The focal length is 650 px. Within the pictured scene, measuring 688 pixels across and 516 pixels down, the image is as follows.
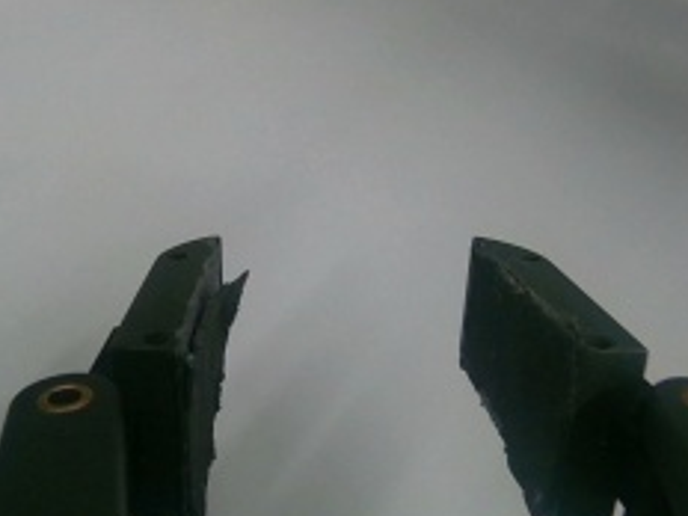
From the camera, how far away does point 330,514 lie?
157mm

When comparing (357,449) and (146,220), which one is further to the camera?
(146,220)

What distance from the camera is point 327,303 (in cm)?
19.1

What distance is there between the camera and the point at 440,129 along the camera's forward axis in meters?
0.249

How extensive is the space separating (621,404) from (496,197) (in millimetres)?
167

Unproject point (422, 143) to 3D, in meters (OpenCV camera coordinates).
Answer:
(0.029, -0.042, 0.242)

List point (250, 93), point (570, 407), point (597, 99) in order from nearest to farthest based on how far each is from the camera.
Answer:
1. point (570, 407)
2. point (250, 93)
3. point (597, 99)

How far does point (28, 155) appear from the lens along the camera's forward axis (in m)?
0.191

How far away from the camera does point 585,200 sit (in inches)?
9.80

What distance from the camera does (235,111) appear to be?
226mm

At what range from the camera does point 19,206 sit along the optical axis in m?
0.181

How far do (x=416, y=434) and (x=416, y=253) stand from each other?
61mm

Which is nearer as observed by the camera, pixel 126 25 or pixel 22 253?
pixel 22 253

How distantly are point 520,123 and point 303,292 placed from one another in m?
0.128

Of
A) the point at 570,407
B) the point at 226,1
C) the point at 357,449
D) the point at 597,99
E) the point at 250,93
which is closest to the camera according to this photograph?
the point at 570,407

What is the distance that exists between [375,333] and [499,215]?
7.2 cm

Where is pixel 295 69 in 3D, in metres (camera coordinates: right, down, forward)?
(-0.019, -0.072, 0.246)

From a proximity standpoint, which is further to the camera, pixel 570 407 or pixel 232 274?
pixel 232 274

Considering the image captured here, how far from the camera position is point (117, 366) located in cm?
7.3

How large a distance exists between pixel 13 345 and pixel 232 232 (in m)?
0.070

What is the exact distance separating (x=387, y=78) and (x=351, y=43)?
23mm

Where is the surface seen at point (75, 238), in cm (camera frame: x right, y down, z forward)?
(-7.7, -0.6, 18.0)

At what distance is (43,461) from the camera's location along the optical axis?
2.31 inches
